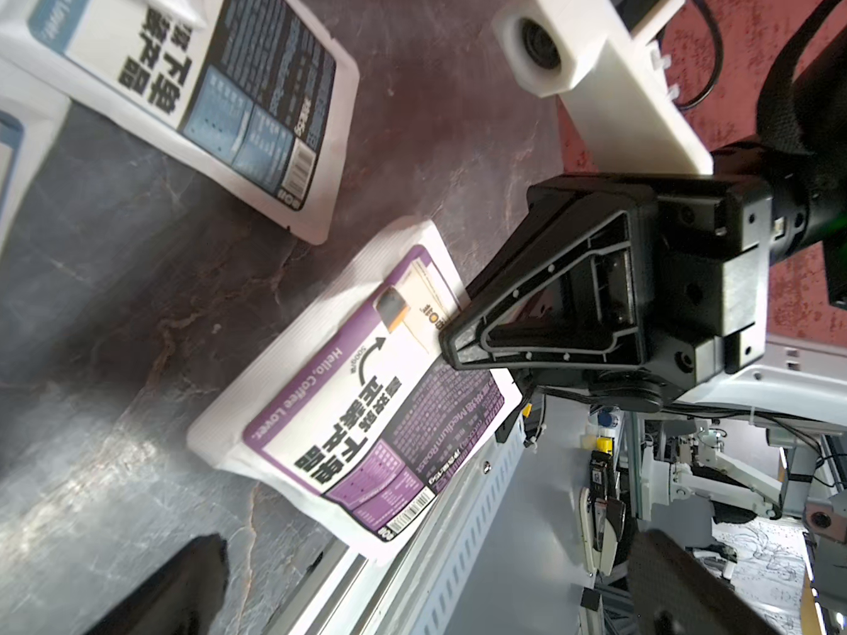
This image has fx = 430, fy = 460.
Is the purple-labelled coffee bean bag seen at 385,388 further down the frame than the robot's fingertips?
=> No.
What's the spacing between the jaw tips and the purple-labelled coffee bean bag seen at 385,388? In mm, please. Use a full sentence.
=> The purple-labelled coffee bean bag seen at 385,388 sits 60mm from the gripper's fingertips.
